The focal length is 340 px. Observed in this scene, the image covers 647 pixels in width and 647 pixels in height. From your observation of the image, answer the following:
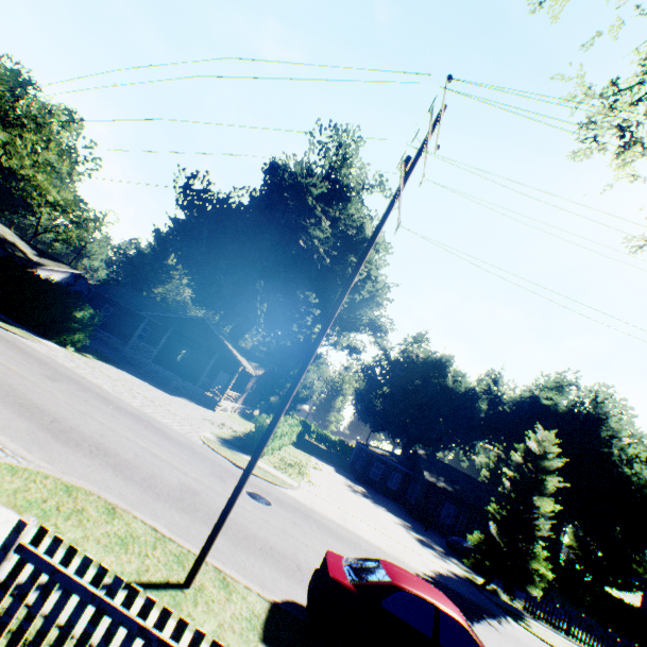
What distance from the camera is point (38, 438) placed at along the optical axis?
8511 millimetres

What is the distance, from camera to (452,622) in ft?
20.7

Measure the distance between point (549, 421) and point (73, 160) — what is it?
10272 cm

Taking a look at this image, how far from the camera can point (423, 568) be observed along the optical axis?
49.7 feet

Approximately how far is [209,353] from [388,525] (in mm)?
23653

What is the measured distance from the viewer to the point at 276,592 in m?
7.42

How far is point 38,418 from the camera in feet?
31.6

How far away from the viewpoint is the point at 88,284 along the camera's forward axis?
3690 centimetres

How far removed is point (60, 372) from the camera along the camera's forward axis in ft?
51.0

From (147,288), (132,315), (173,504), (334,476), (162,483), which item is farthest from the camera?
(147,288)

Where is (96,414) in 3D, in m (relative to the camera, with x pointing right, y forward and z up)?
(-8.21, 12.48, -3.28)

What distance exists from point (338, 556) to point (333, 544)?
5265 millimetres

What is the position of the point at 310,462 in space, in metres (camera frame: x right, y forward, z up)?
(-1.10, 29.91, -12.13)

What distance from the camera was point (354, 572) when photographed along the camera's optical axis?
683cm

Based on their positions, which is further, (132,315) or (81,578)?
(132,315)

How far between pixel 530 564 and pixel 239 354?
26639mm

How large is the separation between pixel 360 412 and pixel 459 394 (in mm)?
16186

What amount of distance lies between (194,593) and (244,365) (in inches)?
958

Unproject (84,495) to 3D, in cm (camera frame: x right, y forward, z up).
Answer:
(-481, 697, -345)

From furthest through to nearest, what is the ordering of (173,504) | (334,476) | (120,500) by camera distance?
(334,476) > (173,504) > (120,500)

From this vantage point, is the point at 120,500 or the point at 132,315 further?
the point at 132,315

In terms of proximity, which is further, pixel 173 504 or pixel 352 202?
pixel 352 202

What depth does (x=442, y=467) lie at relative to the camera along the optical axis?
109 feet
